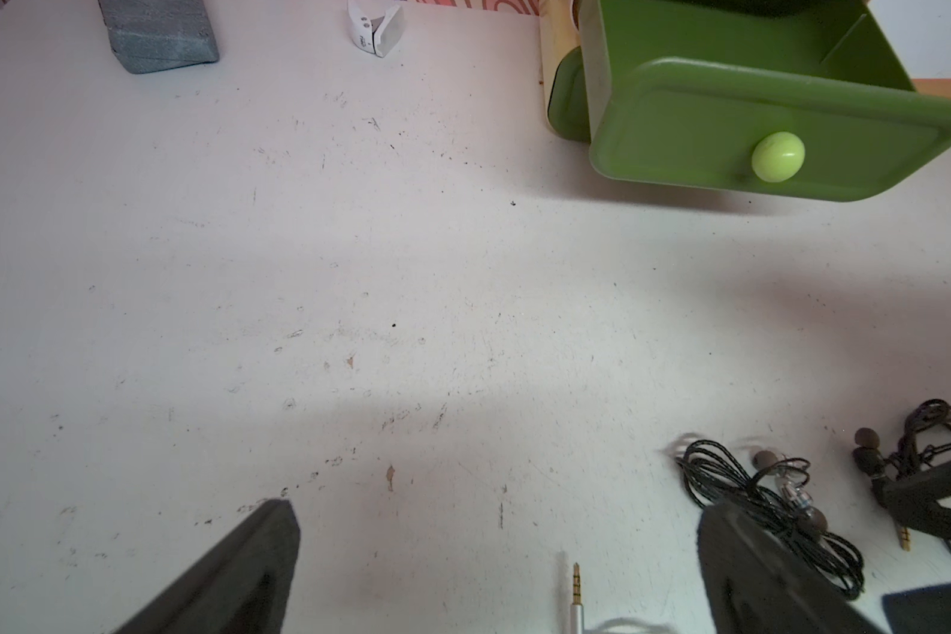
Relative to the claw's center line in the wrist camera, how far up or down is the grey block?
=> Moving 133 millimeters up aligns it.
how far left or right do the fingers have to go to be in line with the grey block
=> Probably 277 millimeters to the left.
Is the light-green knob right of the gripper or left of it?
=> It's right for the light-green knob.
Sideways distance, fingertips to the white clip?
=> 122 millimeters to the left, approximately.
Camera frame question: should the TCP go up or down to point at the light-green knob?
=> That's a move up.
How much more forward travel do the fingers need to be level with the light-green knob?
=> Around 156 millimeters forward.
